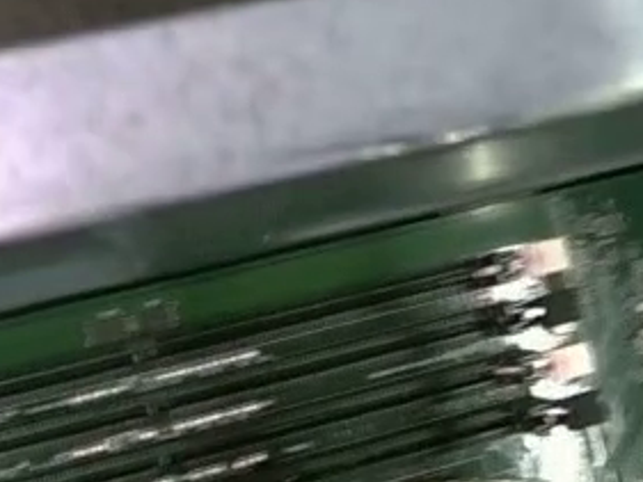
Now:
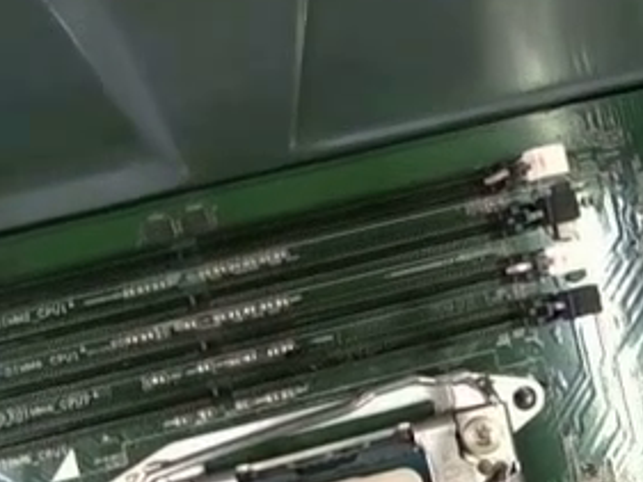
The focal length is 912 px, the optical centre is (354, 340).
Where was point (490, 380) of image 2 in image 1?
out of view
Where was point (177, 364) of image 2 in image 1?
[132, 480]
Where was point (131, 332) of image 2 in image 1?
[79, 445]
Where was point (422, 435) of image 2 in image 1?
out of view
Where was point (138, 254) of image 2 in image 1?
[88, 356]
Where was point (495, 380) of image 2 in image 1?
out of view
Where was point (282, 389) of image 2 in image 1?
out of view
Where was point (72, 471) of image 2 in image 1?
out of view
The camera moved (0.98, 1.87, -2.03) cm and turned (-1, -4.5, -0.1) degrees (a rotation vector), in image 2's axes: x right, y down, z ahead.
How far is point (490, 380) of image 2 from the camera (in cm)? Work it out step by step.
Same point in image 1: out of view, so can't triangulate
Depth ≈ 20.3 cm
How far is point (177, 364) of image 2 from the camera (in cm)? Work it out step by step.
Same point in image 1: (132, 480)
Lens distortion: small
With the camera's turn undone = (132, 480) rotated by (1, 4.5, 0.1) degrees = (207, 461)
Shift in y = 461 - 364 = 97 px
Pixels from centre = 461 - 340 = 121 px
Depth = (focal length · move down - pixels from centre · move ahead) / shift = (912 · 1.87 - 121 · (-2.03)) / 97 = (1705.44 - (-245.63)) / 97 = 1951.07 / 97 = 20.1 cm
